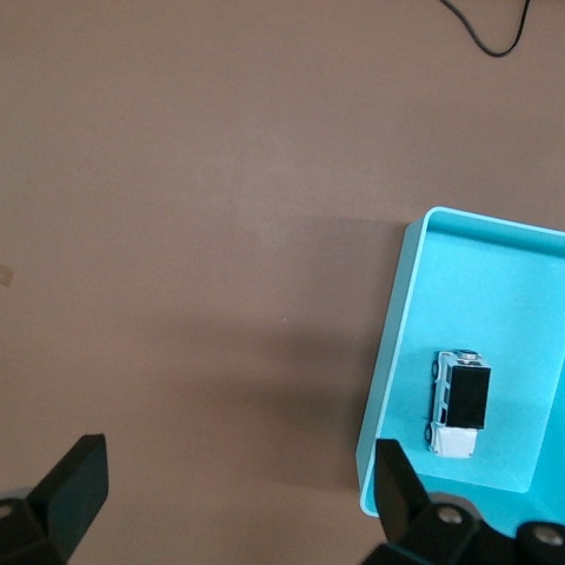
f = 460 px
Relative to my fingertips, how far to the side is the bin at x=391, y=352 (meters)?

0.134 meters right

Depth of the bin at x=391, y=352 from the viewer (meters)?

0.471 meters

